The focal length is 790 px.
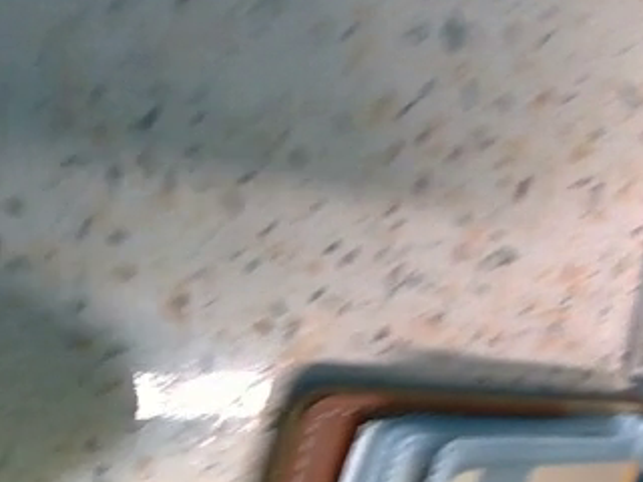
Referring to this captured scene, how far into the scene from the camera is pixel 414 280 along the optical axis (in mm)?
120

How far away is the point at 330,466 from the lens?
0.380 ft

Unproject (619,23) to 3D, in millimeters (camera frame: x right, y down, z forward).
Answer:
(48, -35, 122)

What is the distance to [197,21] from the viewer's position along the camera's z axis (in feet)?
0.302

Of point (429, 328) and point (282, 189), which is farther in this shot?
point (429, 328)

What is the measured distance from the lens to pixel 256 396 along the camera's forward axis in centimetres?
11.4

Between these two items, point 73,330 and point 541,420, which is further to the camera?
point 541,420

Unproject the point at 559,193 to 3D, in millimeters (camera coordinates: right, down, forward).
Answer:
(40, -8, 128)

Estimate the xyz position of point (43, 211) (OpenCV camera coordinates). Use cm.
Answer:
(-3.0, -0.3, 9.2)

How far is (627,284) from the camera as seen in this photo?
0.146 m

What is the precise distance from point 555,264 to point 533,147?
24mm

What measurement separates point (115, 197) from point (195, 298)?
1.7 cm

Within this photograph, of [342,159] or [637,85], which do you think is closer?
[342,159]

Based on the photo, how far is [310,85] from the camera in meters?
0.101

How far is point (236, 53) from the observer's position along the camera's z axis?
95 millimetres

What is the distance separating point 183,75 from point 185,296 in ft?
0.091

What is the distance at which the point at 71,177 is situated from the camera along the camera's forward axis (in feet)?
0.301

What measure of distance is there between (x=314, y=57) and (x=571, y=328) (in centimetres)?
7.5

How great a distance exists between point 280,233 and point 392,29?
3.1 centimetres

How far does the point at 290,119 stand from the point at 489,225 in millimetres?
40

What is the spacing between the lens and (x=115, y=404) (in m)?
0.104
